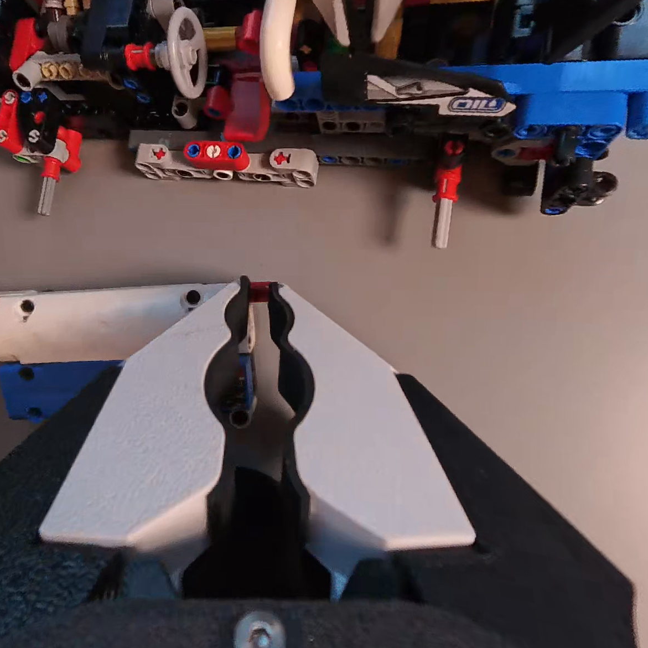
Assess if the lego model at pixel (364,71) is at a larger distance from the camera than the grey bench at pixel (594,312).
No.

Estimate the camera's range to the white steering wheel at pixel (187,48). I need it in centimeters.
13.0 centimeters.

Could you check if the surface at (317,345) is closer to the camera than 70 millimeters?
No.

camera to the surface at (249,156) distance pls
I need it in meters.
0.162 meters.

